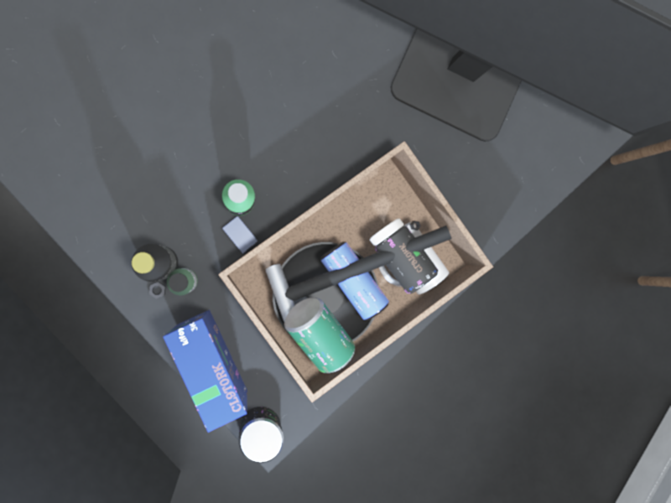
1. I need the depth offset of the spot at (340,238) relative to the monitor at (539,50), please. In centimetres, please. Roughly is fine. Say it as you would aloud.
Twenty-five centimetres.
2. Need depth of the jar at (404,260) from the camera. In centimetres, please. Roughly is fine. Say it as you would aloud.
One hundred twenty-three centimetres.
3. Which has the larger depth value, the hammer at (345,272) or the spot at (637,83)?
The hammer at (345,272).
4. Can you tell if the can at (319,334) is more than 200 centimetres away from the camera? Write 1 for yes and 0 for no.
0
